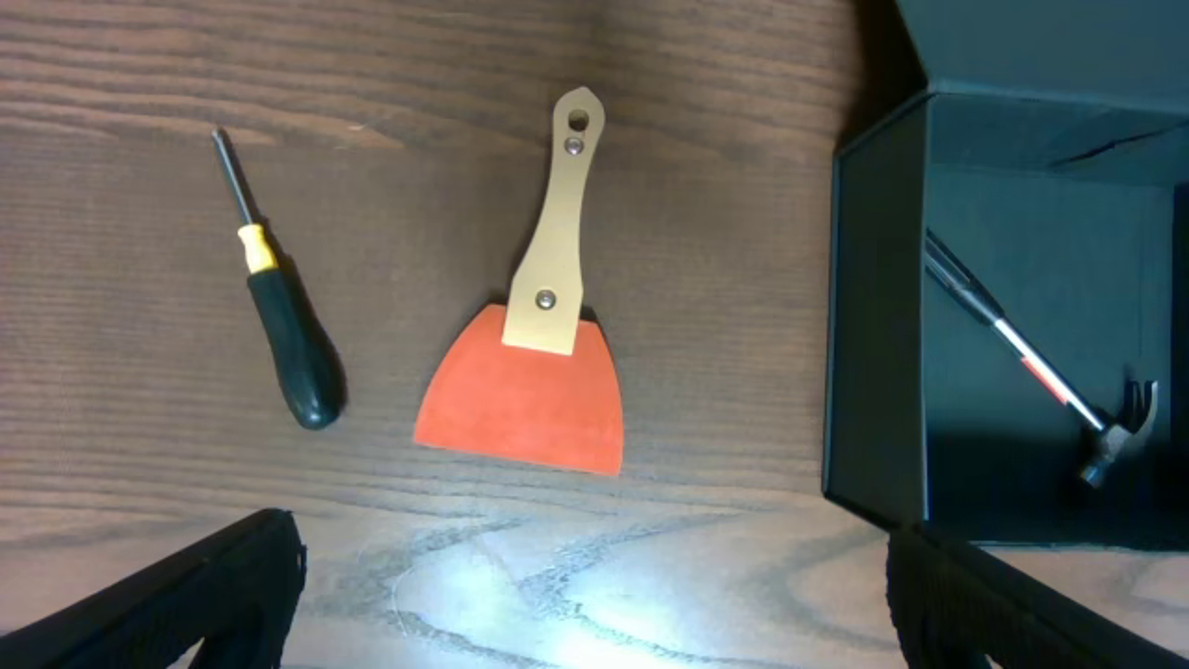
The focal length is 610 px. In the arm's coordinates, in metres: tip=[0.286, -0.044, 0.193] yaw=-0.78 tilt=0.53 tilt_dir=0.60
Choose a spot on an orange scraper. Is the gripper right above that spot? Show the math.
Orange scraper: pixel (522, 396)
Where the gripper would land: (552, 434)
Error right in the picture ~ -0.015 m
Error up in the picture ~ 0.018 m
Picture right, in the arm's axes = (cos(yaw), sin(yaw)) = (cos(-0.78), sin(-0.78)) = (0.711, -0.703)
Picture up, in the arm's axes = (-sin(yaw), cos(yaw)) = (0.703, 0.711)
Move = error right * picture right + error up * picture up = -0.015 * (0.711, -0.703) + 0.018 * (0.703, 0.711) = (0.002, 0.023) m
Goal = tip + move = (0.286, -0.044) + (0.002, 0.023) = (0.288, -0.021) m
Distance to move = sqrt(0.002**2 + 0.023**2) = 0.023 m
Lined up (within 0.02 m)? 0.023 >= 0.02, so no
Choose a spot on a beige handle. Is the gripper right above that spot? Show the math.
Beige handle: pixel (547, 281)
Where the gripper would land: (552, 434)
Error right in the picture ~ -0.005 m
Error up in the picture ~ 0.071 m
Picture right, in the arm's axes = (cos(yaw), sin(yaw)) = (cos(-0.78), sin(-0.78)) = (0.711, -0.703)
Picture up, in the arm's axes = (-sin(yaw), cos(yaw)) = (0.703, 0.711)
Move = error right * picture right + error up * picture up = -0.005 * (0.711, -0.703) + 0.071 * (0.703, 0.711) = (0.046, 0.054) m
Goal = tip + move = (0.286, -0.044) + (0.046, 0.054) = (0.332, 0.010) m
Distance to move = sqrt(0.046**2 + 0.054**2) = 0.071 m
Lined up (within 0.02 m)? 0.071 >= 0.02, so no
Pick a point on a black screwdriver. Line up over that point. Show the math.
Black screwdriver: pixel (303, 359)
Where the gripper would land: (552, 434)
Error right in the picture ~ -0.112 m
Error up in the picture ~ 0.034 m
Picture right, in the arm's axes = (cos(yaw), sin(yaw)) = (cos(-0.78), sin(-0.78)) = (0.711, -0.703)
Picture up, in the arm's axes = (-sin(yaw), cos(yaw)) = (0.703, 0.711)
Move = error right * picture right + error up * picture up = -0.112 * (0.711, -0.703) + 0.034 * (0.703, 0.711) = (-0.056, 0.103) m
Goal = tip + move = (0.286, -0.044) + (-0.056, 0.103) = (0.230, 0.059) m
Distance to move = sqrt((-0.056)**2 + 0.103**2) = 0.117 m
Lined up already (within 0.02 m)? 0.117 >= 0.02, so no
